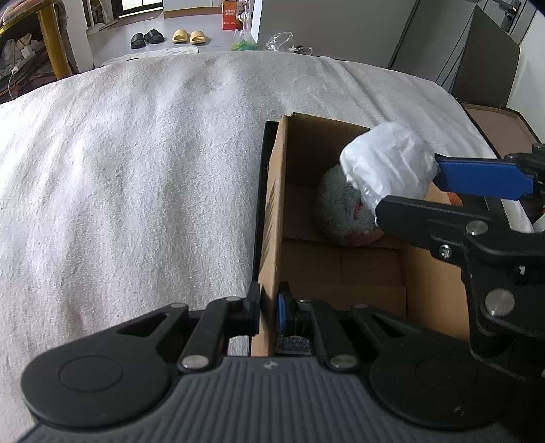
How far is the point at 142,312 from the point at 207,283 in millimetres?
63

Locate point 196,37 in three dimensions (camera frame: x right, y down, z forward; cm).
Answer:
(-46.4, -119.7, 122.1)

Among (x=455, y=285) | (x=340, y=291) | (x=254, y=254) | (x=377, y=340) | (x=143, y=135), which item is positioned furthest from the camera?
(x=143, y=135)

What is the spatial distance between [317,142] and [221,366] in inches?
7.14

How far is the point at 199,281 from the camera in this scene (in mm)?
208

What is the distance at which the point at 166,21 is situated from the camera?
150.7 centimetres

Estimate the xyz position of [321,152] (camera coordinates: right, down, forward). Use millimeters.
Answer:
(43, -63, 204)

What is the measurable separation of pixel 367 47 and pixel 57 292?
1.671m

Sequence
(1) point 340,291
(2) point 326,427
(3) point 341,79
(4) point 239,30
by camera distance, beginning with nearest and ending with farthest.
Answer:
(2) point 326,427 → (1) point 340,291 → (3) point 341,79 → (4) point 239,30

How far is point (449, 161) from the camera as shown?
0.306 feet

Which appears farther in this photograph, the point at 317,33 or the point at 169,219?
the point at 317,33

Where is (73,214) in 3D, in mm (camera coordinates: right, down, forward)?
(-223, -14, 223)

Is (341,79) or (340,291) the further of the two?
(341,79)

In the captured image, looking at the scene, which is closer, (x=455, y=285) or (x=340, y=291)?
(x=455, y=285)

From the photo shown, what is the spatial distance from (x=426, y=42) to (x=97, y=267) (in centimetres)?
159.9

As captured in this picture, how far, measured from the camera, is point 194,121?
1.022 feet

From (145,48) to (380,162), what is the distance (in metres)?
1.828

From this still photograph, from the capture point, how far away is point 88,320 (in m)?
0.174

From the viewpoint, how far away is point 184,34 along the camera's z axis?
1.237 m

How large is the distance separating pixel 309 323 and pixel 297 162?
15.9 cm

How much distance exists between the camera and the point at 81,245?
20.8cm

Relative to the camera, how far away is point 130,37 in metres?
1.344

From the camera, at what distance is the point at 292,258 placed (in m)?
0.215
